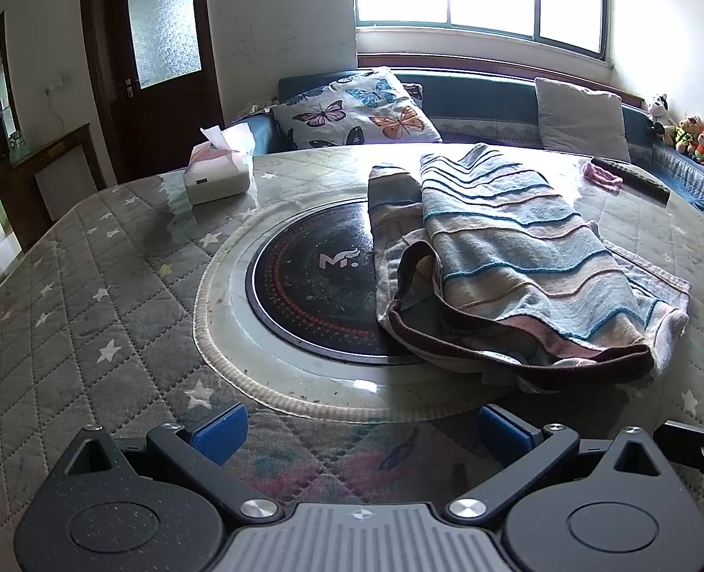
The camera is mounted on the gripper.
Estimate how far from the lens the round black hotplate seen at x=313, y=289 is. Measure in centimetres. Looks like 28.4 cm.
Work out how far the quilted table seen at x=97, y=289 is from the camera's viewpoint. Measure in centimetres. The depth is 30.8 cm.
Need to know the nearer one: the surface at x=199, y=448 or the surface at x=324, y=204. The surface at x=199, y=448 is closer.
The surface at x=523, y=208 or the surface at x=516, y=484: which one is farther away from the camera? The surface at x=523, y=208 is the farther one.
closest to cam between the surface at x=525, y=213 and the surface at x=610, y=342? The surface at x=610, y=342 is nearer the lens.
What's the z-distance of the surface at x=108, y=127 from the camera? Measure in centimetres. It's about 176.3 cm away.
